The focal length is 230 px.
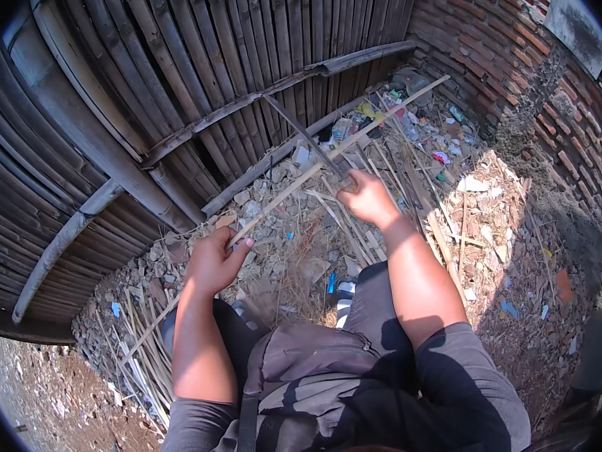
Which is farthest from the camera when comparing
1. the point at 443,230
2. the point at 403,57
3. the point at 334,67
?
the point at 403,57

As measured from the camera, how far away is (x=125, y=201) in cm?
60.3

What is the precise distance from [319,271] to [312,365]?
48.4 centimetres

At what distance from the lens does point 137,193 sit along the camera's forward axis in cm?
52.2

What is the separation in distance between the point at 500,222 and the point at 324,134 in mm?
951

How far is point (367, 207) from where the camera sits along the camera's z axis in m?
0.388

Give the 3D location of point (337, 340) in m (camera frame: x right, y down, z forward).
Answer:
(0.063, 0.200, 0.366)

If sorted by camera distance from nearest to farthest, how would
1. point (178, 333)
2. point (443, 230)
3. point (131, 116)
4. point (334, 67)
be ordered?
1. point (178, 333)
2. point (131, 116)
3. point (334, 67)
4. point (443, 230)

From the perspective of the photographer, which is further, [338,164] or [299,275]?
[338,164]

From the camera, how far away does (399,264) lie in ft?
1.163

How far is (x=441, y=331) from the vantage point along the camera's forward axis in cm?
27.7

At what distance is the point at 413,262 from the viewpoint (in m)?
0.336

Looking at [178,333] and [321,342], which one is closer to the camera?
[178,333]

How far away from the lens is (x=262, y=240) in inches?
32.33

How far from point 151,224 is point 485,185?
1461mm

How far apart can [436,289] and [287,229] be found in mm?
604

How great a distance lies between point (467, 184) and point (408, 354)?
892 millimetres

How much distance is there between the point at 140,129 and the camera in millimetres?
460

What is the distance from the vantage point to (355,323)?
0.426 m

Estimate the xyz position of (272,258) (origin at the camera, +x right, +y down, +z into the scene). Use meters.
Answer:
(-0.098, 0.113, 0.799)

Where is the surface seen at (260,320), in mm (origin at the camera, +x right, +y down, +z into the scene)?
(-134, 311, 715)

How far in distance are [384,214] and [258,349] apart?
0.307 meters
